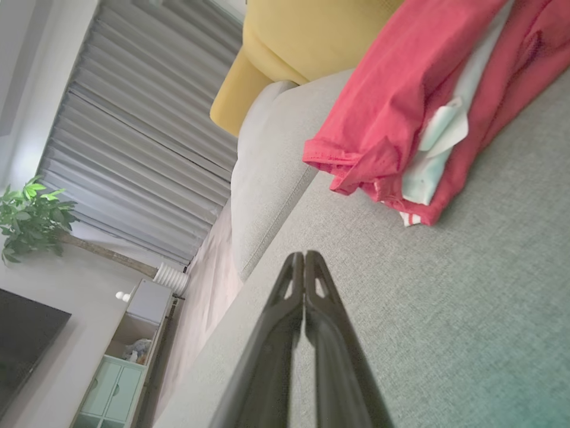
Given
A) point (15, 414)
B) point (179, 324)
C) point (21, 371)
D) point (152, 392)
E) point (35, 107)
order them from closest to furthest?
point (15, 414)
point (21, 371)
point (152, 392)
point (179, 324)
point (35, 107)

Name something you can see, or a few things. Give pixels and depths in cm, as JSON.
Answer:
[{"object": "leafy potted plant", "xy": [30, 216], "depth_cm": 280.0}, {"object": "pleated grey curtain", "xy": [146, 149], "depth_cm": 359.0}]

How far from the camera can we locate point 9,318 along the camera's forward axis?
7.294 ft

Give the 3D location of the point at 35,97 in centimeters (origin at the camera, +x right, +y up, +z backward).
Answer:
(-263.6, 122.8, -323.0)

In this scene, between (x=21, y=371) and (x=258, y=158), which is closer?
(x=258, y=158)

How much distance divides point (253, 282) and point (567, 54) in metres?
0.376

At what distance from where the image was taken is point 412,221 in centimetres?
18.3

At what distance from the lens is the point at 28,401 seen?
188.2cm

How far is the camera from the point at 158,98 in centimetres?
340.9

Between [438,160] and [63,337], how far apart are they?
10.300 feet

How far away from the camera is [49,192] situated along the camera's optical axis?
10.363 ft

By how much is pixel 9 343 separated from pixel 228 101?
99.68 inches

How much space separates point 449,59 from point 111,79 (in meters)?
3.922

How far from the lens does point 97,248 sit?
3.219m

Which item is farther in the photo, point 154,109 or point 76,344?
point 154,109

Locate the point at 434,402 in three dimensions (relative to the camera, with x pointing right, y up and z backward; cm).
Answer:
(6.9, -8.7, -12.3)

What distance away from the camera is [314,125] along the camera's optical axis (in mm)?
617

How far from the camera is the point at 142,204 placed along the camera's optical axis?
3.822 metres
